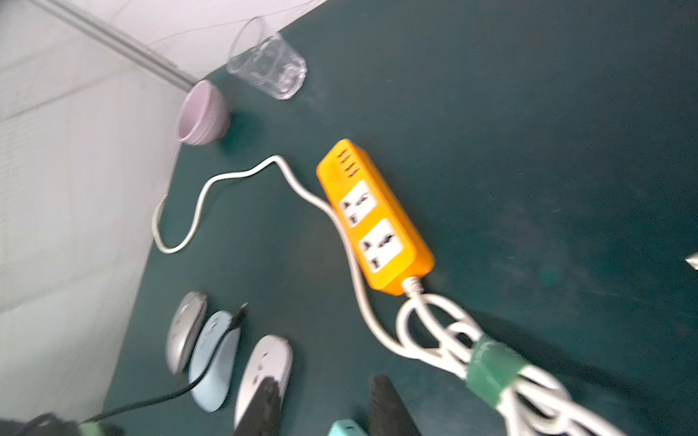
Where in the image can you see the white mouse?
[263,374]

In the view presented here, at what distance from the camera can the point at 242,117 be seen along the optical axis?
23.95 inches

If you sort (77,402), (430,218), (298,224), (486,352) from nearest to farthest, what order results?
1. (486,352)
2. (430,218)
3. (298,224)
4. (77,402)

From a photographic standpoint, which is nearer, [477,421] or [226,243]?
[477,421]

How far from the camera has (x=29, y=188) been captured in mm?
585

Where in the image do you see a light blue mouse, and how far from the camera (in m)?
(209, 393), 0.413 m

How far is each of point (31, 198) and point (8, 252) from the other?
3.84 inches

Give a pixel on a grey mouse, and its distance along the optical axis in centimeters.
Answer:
(184, 329), 48.9 centimeters

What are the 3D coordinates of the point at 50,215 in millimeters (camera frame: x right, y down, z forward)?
(-583, -5, 608)

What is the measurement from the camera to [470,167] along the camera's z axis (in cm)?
30.7

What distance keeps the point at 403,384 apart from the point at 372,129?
24.7 cm

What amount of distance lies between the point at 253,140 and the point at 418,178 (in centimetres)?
32.9

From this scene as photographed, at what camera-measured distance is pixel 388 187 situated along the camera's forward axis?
1.167 ft

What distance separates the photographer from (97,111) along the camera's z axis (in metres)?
0.670

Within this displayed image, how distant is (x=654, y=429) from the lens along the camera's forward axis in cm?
20.3

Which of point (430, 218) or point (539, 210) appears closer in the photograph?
point (539, 210)

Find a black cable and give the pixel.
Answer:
(159, 400)

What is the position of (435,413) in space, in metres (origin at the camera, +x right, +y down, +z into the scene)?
(0.064, 0.138, 0.271)

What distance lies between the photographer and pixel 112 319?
69.1 cm

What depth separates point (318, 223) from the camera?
0.405 m

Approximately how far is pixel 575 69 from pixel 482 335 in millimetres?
204
